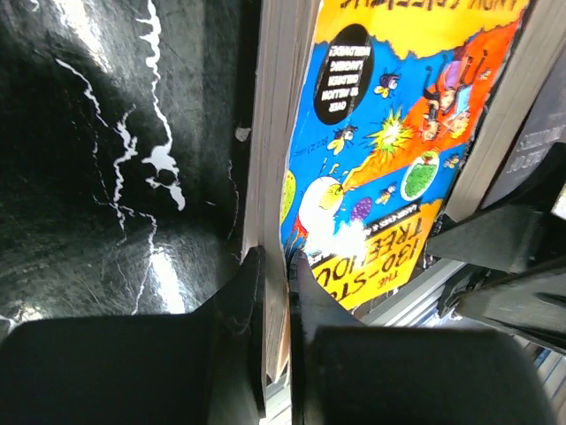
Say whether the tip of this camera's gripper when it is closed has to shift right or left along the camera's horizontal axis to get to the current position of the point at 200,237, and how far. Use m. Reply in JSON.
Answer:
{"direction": "left", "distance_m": 0.032}

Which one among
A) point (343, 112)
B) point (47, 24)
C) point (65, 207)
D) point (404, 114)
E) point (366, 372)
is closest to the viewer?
point (366, 372)

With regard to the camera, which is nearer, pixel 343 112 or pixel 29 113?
pixel 29 113

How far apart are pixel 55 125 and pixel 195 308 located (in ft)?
0.317

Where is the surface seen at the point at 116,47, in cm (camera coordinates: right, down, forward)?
(-4.5, -4.5, 9.1)

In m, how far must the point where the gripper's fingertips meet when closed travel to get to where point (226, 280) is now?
0.031

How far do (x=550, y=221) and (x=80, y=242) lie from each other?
29.0 centimetres

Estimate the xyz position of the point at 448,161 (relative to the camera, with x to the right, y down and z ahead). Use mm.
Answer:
(93, -31, 193)

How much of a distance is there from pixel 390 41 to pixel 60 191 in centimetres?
12.0

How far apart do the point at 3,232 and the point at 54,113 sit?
3.7 cm

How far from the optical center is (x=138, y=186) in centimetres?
11.4

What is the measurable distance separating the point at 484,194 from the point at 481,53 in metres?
0.115

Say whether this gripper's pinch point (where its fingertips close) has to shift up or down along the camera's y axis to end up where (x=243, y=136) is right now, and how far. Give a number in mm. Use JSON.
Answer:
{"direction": "up", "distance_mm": 49}

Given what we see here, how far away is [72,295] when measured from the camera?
0.388 feet

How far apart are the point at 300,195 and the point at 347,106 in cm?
3.7

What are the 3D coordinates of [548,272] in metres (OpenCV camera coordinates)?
(0.129, 0.028, 0.167)

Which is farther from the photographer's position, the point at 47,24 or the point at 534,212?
the point at 534,212

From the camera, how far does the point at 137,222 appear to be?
0.120 m

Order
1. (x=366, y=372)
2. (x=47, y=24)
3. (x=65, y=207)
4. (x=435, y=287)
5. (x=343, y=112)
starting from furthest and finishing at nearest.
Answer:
(x=435, y=287) → (x=343, y=112) → (x=65, y=207) → (x=47, y=24) → (x=366, y=372)

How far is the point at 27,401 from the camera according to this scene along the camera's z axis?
0.095ft

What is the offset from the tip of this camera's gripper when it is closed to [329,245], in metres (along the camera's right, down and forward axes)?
(0.023, -0.006, 0.009)

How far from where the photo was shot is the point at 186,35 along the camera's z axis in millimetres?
100

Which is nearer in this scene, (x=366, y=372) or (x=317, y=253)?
(x=366, y=372)

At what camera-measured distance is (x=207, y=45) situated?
0.105 m

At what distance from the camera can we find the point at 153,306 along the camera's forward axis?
0.470ft

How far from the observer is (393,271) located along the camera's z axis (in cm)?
21.6

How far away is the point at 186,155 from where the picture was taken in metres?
0.119
